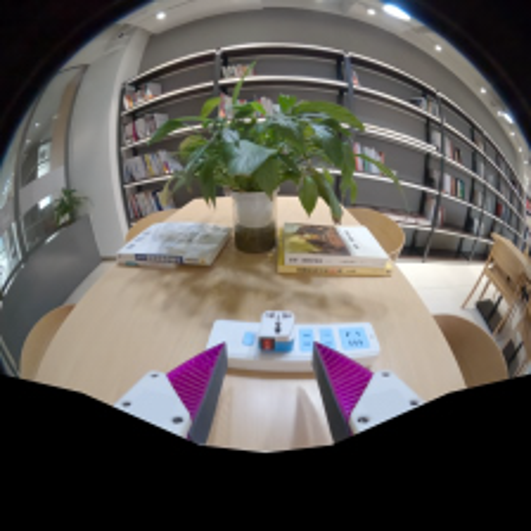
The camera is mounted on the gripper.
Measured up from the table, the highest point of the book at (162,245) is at four centimetres.
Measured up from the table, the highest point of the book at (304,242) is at four centimetres.
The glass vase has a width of eight centimetres.
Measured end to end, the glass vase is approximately twelve centimetres.
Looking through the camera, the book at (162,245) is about forty-two centimetres away.
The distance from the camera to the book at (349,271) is thirty-seven centimetres.
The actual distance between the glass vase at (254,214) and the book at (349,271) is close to twenty-two centimetres.
